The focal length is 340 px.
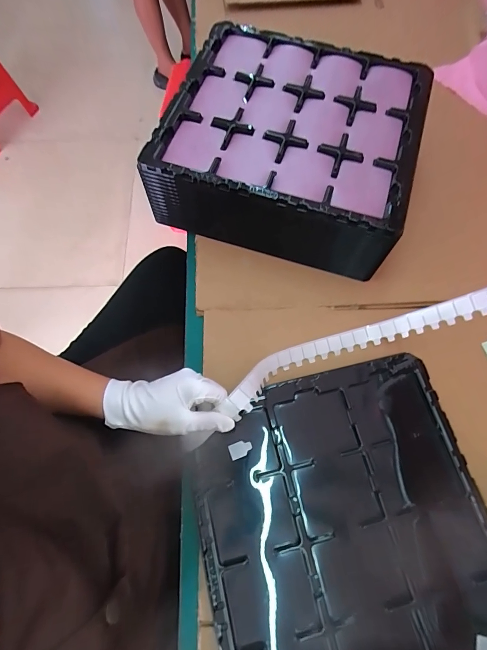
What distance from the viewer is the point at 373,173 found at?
1.599 ft

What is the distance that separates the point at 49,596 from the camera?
0.725ft

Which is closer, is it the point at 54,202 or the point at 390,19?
the point at 390,19

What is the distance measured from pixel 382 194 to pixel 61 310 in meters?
1.37

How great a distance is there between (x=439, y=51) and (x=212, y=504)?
121.1 centimetres

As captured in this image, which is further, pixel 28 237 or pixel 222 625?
pixel 28 237

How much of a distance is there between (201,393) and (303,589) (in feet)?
0.81

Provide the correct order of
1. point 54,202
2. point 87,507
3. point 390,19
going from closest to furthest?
point 87,507 → point 390,19 → point 54,202

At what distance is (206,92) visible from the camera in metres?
0.55

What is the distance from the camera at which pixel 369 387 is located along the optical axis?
473 mm

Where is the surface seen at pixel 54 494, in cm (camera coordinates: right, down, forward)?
(-15.2, 13.6, 27.6)

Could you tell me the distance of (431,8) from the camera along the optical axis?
84.6 centimetres

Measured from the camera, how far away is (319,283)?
1.944ft

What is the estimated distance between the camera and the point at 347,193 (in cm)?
47.3

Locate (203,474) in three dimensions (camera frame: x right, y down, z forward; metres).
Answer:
(-0.050, 0.188, 0.432)

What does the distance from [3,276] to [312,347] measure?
1.84 meters

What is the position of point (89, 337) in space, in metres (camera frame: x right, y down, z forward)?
(-0.270, 0.021, 0.602)

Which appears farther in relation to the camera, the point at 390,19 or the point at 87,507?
the point at 390,19

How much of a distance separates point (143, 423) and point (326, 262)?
14.04 inches

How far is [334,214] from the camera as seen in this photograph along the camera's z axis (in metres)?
0.45

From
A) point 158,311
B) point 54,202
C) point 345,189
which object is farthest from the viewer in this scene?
point 54,202

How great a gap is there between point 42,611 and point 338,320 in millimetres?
479

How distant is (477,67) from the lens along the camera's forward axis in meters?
0.69
